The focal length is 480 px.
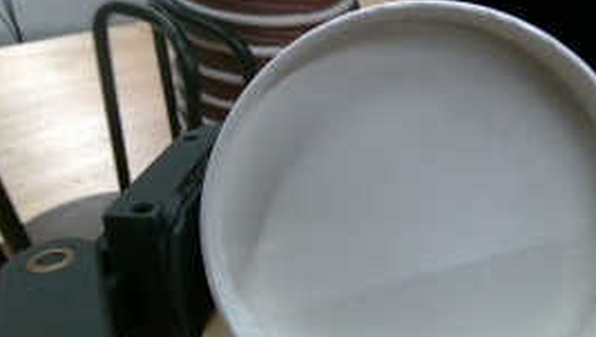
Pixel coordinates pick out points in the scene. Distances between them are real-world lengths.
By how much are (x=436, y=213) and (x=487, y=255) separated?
0.035ft

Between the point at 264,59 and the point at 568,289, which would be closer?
the point at 568,289

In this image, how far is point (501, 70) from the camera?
73 millimetres

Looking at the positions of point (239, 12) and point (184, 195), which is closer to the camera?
point (184, 195)

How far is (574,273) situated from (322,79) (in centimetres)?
5.1

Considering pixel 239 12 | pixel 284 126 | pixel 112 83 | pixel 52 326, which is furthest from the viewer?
pixel 112 83

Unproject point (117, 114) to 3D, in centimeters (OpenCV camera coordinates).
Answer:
(-8.9, -2.7, 25.1)

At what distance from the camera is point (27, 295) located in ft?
0.209

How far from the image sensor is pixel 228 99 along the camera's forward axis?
22.3cm

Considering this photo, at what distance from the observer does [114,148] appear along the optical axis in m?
0.263

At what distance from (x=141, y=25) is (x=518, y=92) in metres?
0.477

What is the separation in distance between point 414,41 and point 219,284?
0.049 m

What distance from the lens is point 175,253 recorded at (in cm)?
7.6

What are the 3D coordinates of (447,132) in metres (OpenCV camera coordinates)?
(0.024, -0.006, 0.076)

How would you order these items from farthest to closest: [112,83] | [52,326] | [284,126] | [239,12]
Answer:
[112,83], [239,12], [284,126], [52,326]

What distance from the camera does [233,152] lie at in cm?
8.0

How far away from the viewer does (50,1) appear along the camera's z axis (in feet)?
6.866

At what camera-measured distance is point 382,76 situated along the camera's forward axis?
3.00 inches

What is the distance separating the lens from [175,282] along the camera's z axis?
0.076m

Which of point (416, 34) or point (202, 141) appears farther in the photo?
point (202, 141)

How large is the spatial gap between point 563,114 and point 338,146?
3.7 cm

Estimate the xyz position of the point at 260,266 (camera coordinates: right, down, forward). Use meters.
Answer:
(-0.006, 0.016, 0.083)
